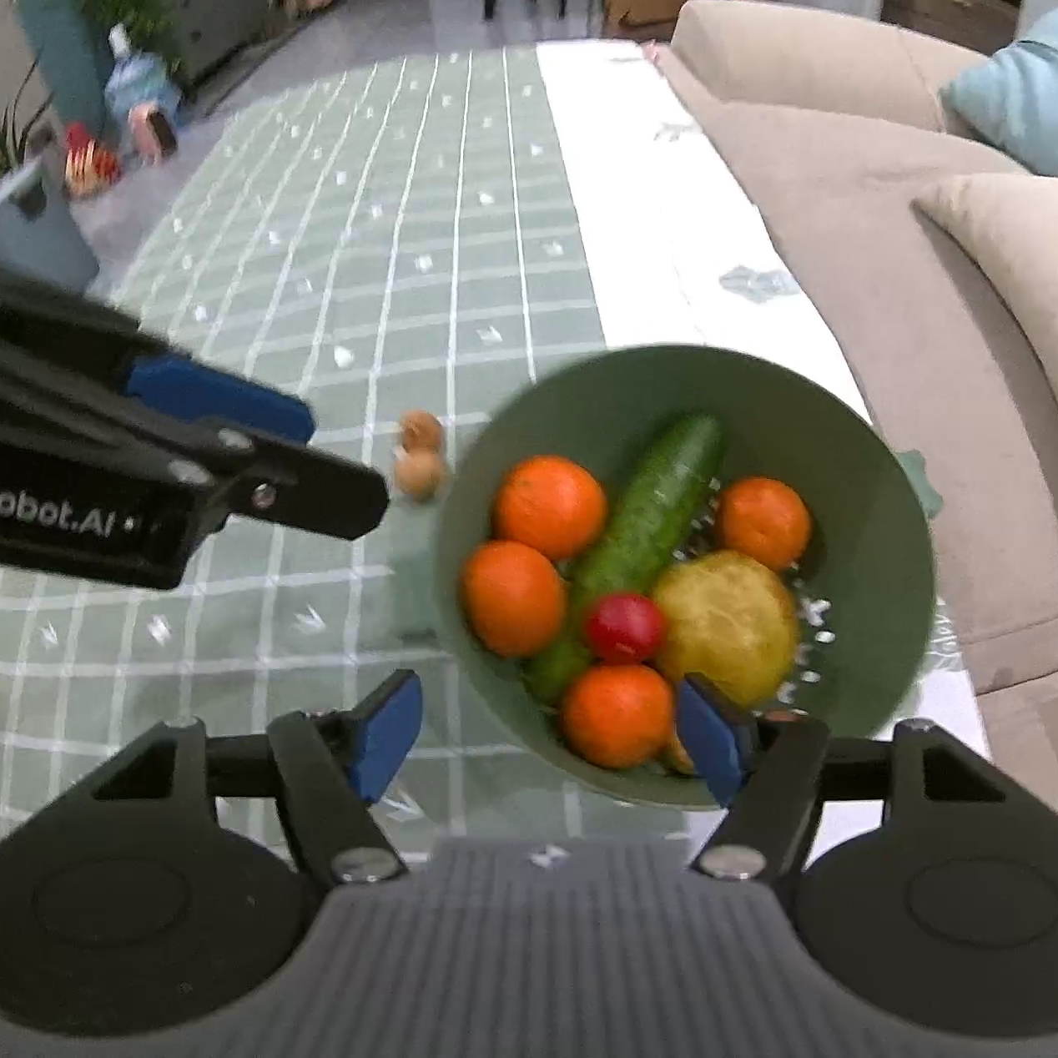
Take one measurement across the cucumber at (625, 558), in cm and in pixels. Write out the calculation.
Actual size ≈ 2.9 cm
Opposite edges: (597, 541), (656, 577)
Apparent size = √((656 − 597)² + (577 − 541)²) = 69 px
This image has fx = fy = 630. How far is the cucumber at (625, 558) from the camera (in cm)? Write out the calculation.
Distance = focal length × actual size / apparent size = 630 × 2.9 / 69 = 26.5 cm
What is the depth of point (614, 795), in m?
0.184
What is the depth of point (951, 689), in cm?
25.6
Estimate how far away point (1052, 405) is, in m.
0.338
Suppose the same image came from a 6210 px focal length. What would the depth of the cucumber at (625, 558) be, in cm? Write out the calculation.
Distance = focal length × actual size / apparent size = 6210 × 2.9 / 69 = 261.0 cm
